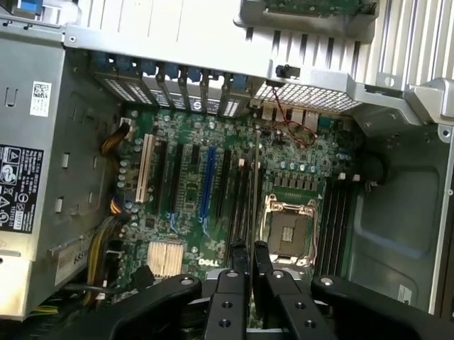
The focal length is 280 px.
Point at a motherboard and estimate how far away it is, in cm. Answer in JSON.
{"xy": [184, 135], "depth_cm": 36.5}
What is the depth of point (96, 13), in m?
0.369
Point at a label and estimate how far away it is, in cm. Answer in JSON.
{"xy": [18, 188], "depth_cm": 20.7}
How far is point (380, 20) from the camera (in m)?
0.407
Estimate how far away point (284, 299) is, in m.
0.089
